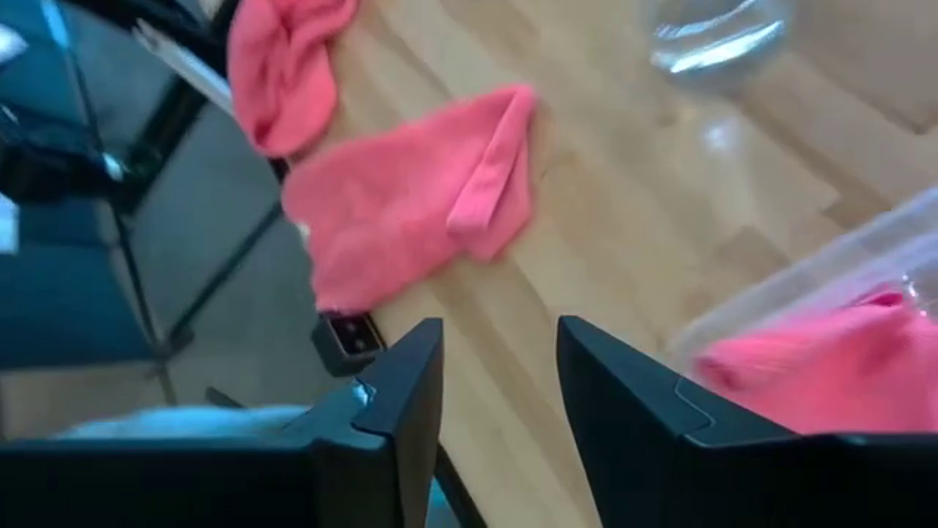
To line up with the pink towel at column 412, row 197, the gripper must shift left.
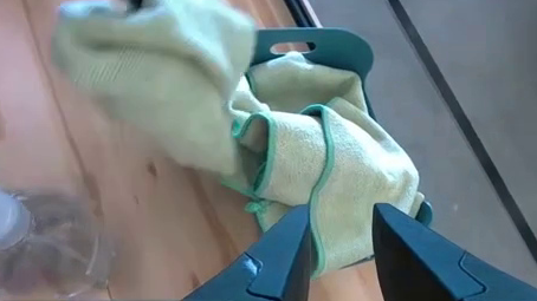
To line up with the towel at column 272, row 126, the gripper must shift left.
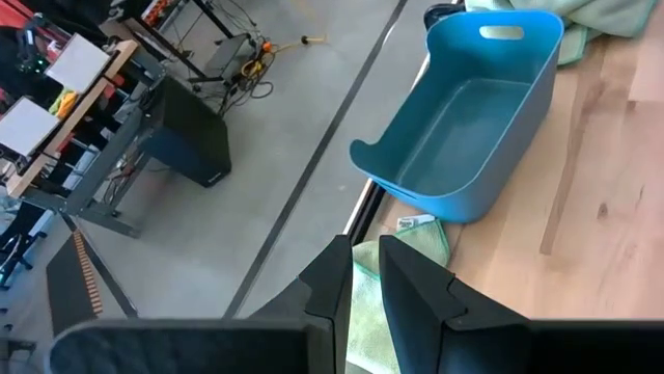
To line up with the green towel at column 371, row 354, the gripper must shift right.
